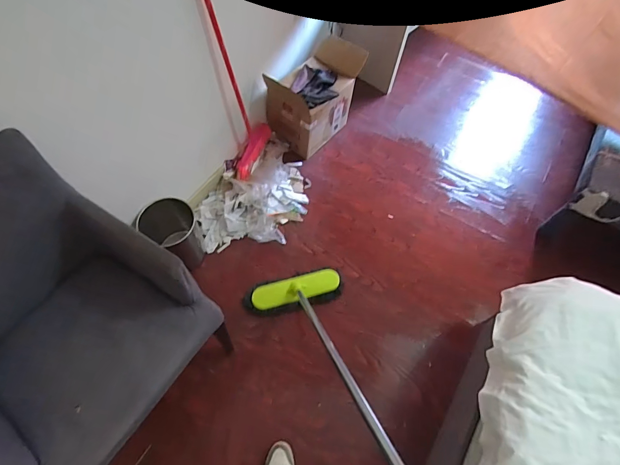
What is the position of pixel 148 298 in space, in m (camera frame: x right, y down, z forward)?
(-0.463, 0.187, 0.994)

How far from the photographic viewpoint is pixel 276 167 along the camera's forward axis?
1777mm

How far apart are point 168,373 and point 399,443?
2.642ft

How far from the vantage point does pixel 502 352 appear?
41.25 inches

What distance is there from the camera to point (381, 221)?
5.509 ft

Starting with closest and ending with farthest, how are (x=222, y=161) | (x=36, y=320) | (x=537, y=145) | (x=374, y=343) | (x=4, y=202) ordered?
(x=4, y=202), (x=36, y=320), (x=374, y=343), (x=222, y=161), (x=537, y=145)

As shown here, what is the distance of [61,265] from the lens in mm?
944

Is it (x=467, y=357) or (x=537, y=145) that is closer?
(x=467, y=357)

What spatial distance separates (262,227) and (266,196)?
168 millimetres

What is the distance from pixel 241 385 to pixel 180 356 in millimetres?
434

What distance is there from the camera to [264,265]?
152.3cm

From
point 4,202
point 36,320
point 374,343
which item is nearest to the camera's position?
point 4,202

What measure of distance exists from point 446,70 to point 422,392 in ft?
6.328

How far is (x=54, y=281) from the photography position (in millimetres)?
942

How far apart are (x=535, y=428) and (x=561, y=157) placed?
59.34 inches

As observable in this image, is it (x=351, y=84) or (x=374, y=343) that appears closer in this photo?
(x=374, y=343)

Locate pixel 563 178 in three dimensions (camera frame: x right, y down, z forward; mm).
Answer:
(1244, -266, 1880)

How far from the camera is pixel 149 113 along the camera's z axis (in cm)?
128.7

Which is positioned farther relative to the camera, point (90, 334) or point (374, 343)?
point (374, 343)

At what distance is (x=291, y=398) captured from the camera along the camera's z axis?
1306 mm

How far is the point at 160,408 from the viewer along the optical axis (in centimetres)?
122.7

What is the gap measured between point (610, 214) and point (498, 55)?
2.622 ft

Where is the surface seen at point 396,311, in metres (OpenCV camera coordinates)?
(0.344, 0.319, 1.486)
